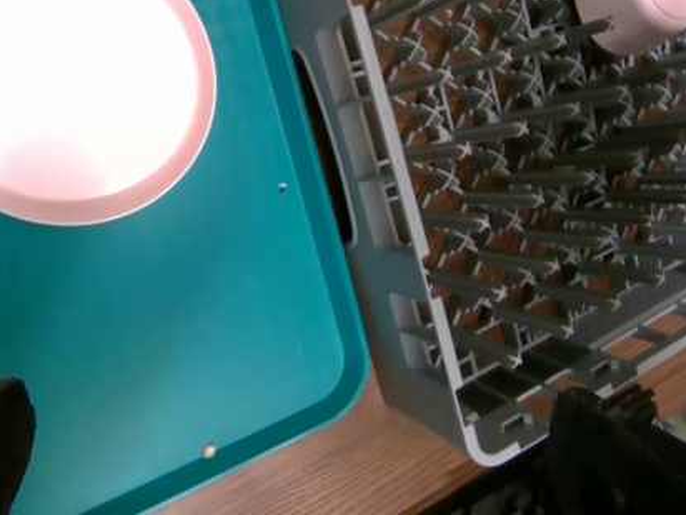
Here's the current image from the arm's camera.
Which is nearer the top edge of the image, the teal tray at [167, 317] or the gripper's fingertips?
the teal tray at [167, 317]
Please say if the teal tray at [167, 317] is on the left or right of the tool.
left
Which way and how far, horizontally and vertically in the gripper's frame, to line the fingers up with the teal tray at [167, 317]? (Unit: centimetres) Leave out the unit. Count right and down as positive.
(-8.9, 16.3)
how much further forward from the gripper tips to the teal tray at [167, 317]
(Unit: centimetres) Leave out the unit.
24.5
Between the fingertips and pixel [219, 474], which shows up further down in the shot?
pixel [219, 474]
